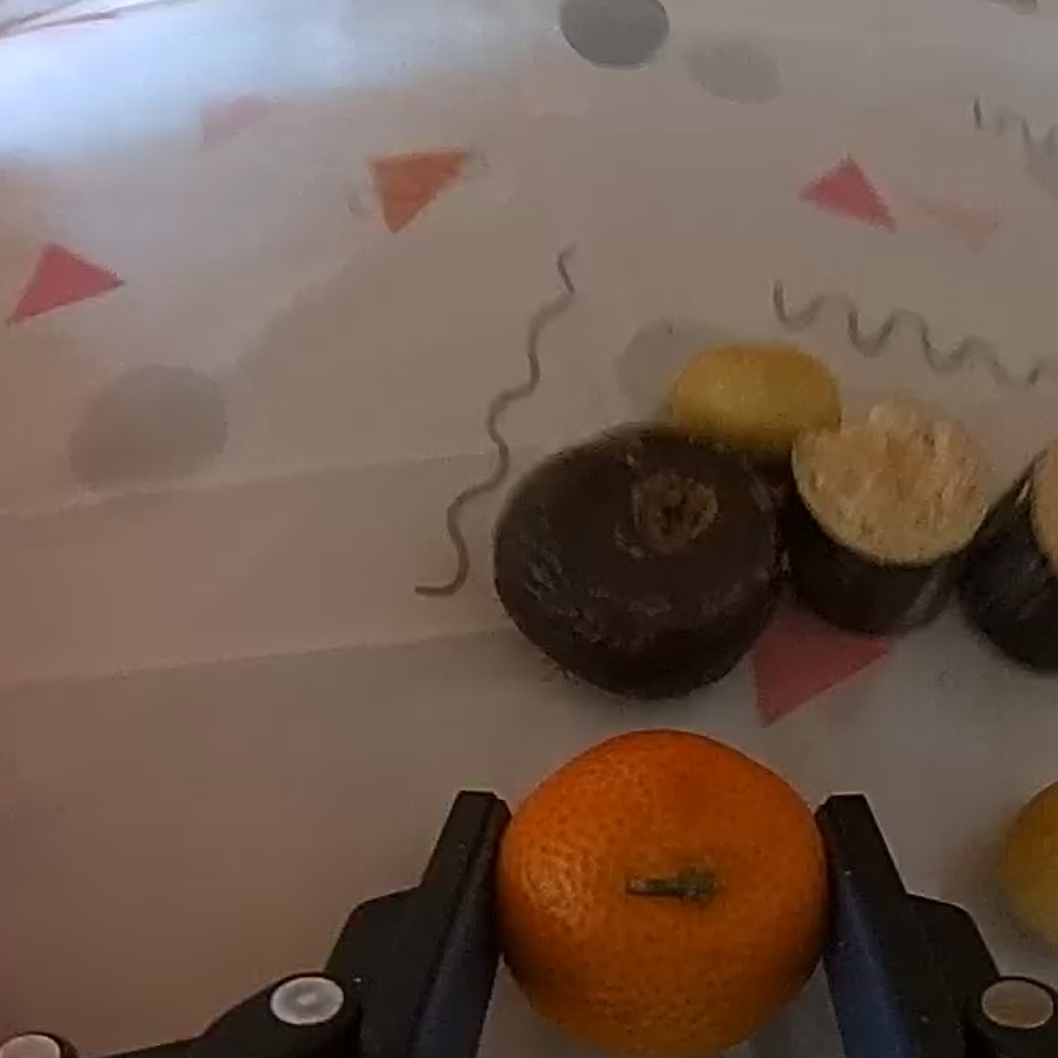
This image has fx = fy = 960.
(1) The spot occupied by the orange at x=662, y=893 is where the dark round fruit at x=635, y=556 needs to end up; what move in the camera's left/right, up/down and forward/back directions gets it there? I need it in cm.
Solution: 0.3 cm to the right, 3.5 cm down, 4.1 cm back
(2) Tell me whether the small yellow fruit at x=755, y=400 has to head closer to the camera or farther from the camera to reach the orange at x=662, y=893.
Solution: closer
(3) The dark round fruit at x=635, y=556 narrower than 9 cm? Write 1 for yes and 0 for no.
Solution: 1
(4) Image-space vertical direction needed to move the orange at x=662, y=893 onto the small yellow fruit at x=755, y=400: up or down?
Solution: up
